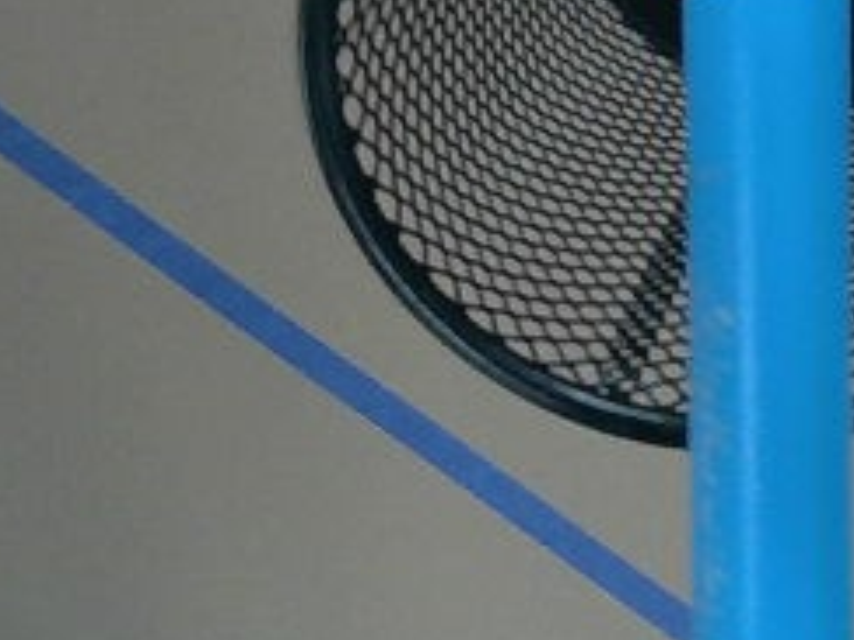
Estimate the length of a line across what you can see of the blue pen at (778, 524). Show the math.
Real size ~ 1.4 cm
Edge pixels: (696, 526), (853, 523)
Size in the image = sqrt((853 - 696)**2 + (526 - 523)**2) = 157 px
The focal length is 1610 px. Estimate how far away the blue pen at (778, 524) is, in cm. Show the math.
Depth = focal length * real size / size in the image = 1610 * 1.4 / 157 = 14.4 cm
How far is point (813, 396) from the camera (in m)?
0.138
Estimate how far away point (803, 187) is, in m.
0.138
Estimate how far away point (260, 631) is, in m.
0.382
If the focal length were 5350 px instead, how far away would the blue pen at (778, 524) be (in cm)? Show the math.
Depth = focal length * real size / size in the image = 5350 * 1.4 / 157 = 47.7 cm
